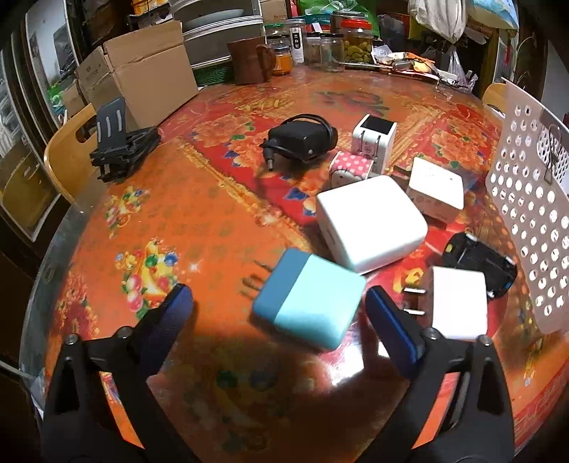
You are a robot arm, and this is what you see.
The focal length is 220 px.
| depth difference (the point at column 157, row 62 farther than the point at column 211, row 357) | 171 millimetres |
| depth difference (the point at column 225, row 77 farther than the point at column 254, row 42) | 131 millimetres |
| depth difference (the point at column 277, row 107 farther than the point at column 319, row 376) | 237 millimetres |
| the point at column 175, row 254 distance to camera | 189 millimetres |
